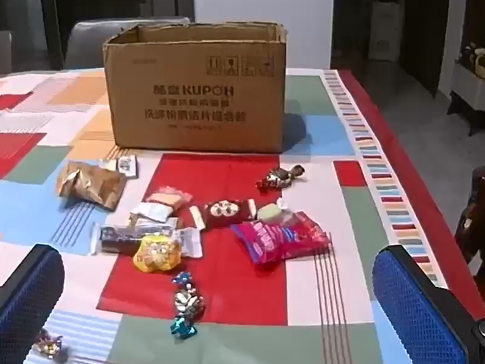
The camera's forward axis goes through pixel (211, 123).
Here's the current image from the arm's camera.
### With the camera at the origin and axes x right, y down, z forward, what are the coordinates of the blue-and-silver candy in cm?
(-2.5, 13.4, 27.3)

